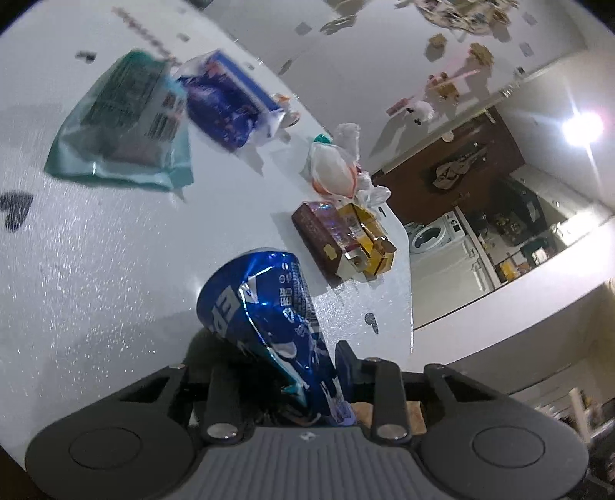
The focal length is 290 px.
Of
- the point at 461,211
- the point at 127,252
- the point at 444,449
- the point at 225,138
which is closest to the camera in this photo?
the point at 444,449

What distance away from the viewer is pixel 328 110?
102.3cm

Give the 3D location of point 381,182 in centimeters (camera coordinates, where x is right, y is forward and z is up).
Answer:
(85.8, 309.8, 113.6)

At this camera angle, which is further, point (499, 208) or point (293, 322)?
point (499, 208)

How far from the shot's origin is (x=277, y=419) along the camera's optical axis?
0.341 ft

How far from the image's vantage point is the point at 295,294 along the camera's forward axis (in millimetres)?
117

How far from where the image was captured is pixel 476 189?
2.830 meters

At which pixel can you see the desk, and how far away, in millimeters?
(96, 269), 124 millimeters

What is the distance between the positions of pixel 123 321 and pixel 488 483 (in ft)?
0.524

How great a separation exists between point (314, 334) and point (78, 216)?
148 mm

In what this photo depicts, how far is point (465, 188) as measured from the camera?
2.866 meters

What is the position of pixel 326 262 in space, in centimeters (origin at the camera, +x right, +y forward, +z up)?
(2.0, 29.6, 1.9)

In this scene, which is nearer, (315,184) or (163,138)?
(163,138)

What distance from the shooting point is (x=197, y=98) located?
9.56 inches

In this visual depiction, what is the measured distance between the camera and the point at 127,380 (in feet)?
0.374

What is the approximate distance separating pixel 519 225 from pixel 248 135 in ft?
10.674

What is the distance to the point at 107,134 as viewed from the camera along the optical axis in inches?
5.26

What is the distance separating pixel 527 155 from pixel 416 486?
3596 mm

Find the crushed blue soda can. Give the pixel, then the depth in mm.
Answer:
(265, 315), 106 mm
